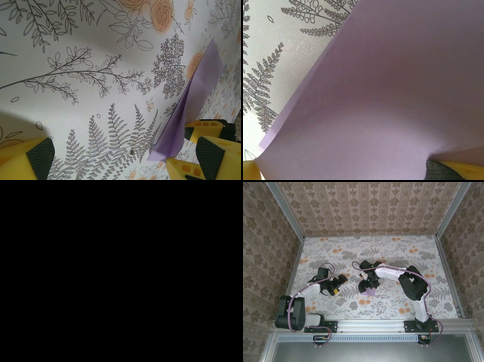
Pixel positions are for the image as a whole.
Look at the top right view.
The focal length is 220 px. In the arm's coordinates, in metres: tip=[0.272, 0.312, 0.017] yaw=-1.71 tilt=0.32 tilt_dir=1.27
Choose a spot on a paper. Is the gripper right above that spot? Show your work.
Paper: at (407, 79)
Spot straight below the gripper: (351, 162)
Offset right in the picture ≈ 0.020 m
Offset up in the picture ≈ 0.040 m
Picture right, in the arm's axes = (cos(yaw), sin(yaw)) = (cos(-1.71), sin(-1.71)) = (-0.139, -0.990)
Picture up, in the arm's axes = (-sin(yaw), cos(yaw)) = (0.990, -0.139)
Move = offset right * picture right + offset up * picture up = 0.020 * (-0.139, -0.990) + 0.040 * (0.990, -0.139) = (0.037, -0.025) m
New position = tip + move = (0.272, 0.312) + (0.037, -0.025) = (0.309, 0.287) m
Distance to move = sqrt(0.037^2 + (-0.025)^2) = 0.045 m
Lined up (within 0.02 m)? 0.045 >= 0.02, so no
